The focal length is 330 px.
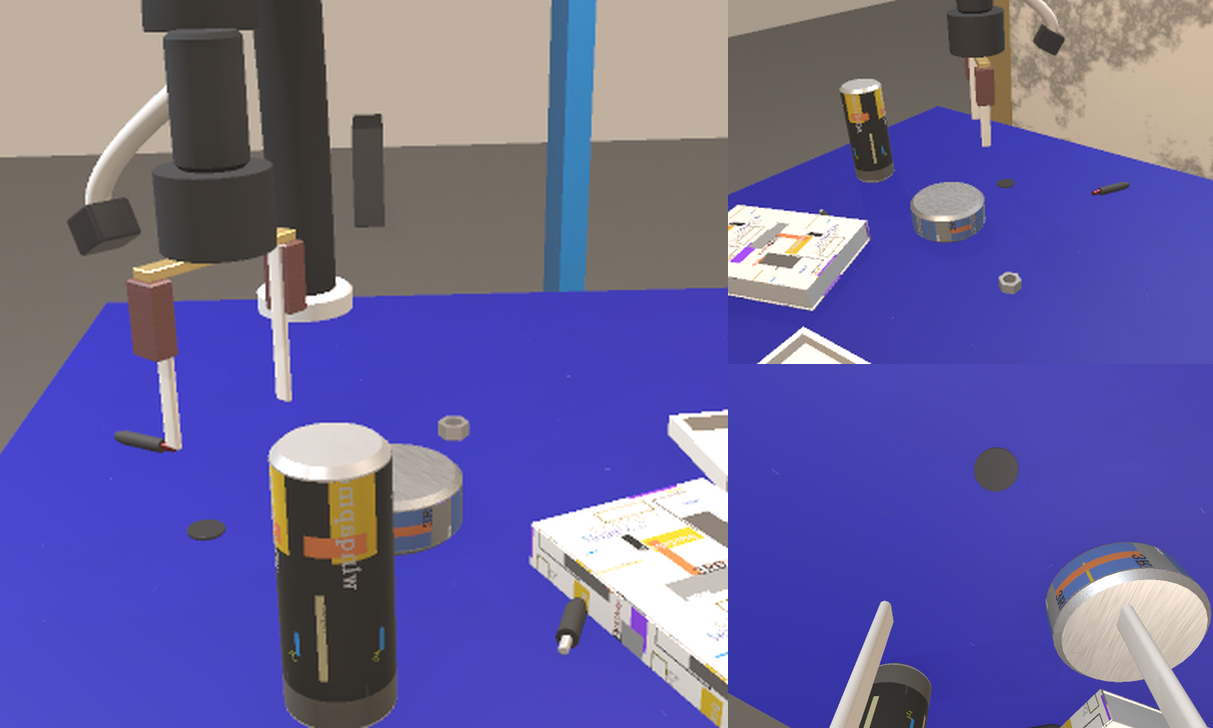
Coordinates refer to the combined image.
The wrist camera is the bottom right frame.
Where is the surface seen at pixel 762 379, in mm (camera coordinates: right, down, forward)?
(-99, -78, 155)

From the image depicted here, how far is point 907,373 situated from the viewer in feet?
0.49

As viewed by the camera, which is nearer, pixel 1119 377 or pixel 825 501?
pixel 1119 377

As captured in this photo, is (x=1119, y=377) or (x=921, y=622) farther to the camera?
(x=921, y=622)

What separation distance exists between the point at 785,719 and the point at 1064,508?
0.990 feet

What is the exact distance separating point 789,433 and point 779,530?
5.9cm

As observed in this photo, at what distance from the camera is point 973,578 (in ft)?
0.68

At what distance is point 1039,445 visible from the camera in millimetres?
166

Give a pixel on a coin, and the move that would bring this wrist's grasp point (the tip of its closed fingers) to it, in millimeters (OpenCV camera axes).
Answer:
(996, 470), offset (1, -64, 52)

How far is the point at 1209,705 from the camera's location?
26.2 centimetres

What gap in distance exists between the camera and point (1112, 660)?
0.626ft

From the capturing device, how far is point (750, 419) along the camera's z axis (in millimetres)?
164

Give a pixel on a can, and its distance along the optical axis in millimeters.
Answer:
(1100, 600), 169 millimeters

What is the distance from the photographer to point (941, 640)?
236 mm

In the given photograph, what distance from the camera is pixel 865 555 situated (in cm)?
20.2

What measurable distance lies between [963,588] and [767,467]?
5.14 inches

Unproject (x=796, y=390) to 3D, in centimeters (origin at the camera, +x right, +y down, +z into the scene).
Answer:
(-8.4, -7.5, 15.6)

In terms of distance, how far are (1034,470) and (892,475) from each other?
0.251 ft

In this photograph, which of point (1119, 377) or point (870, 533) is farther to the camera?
point (870, 533)
